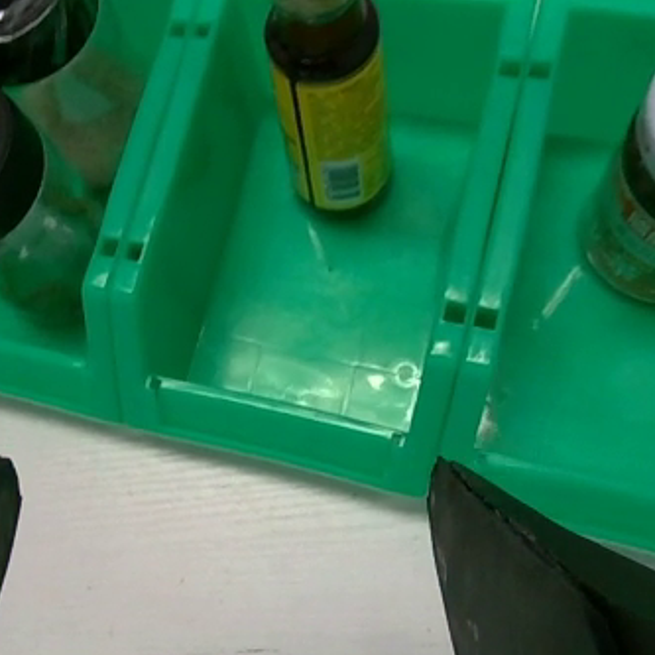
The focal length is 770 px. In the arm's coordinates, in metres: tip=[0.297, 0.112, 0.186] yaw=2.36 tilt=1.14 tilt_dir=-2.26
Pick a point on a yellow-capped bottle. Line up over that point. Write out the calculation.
Yellow-capped bottle: pixel (321, 22)
Where the gripper would land: (324, 535)
Offset right in the picture ≈ 0.016 m
Offset up in the picture ≈ 0.140 m
Picture right, in the arm's axes = (cos(yaw), sin(yaw)) = (cos(2.36), sin(2.36)) = (-0.710, 0.704)
Picture up, in the arm's axes = (-sin(yaw), cos(yaw)) = (-0.704, -0.710)
Move = offset right · picture right + offset up · picture up = 0.016 · (-0.710, 0.704) + 0.140 · (-0.704, -0.710) = (-0.110, -0.088) m
New position = tip + move = (0.297, 0.112) + (-0.110, -0.088) = (0.187, 0.024) m
Distance to move = √((-0.110)² + (-0.088)²) = 0.141 m
Lined up to begin with (within 0.02 m)? 0.141 ≥ 0.02, so no
